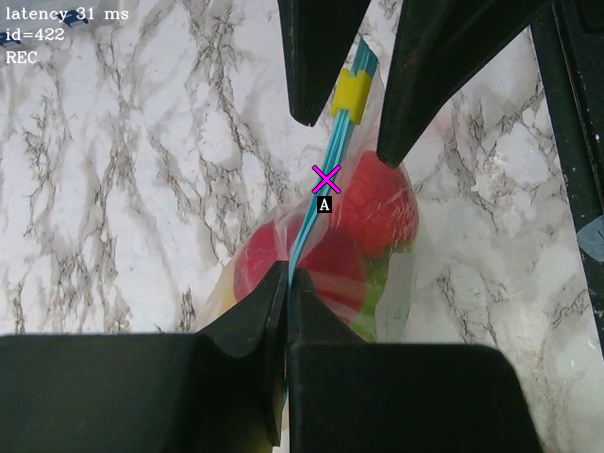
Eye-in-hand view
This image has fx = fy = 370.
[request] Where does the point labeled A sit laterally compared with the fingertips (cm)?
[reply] right by 1.3 centimetres
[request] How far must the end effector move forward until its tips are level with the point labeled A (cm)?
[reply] 0.7 centimetres
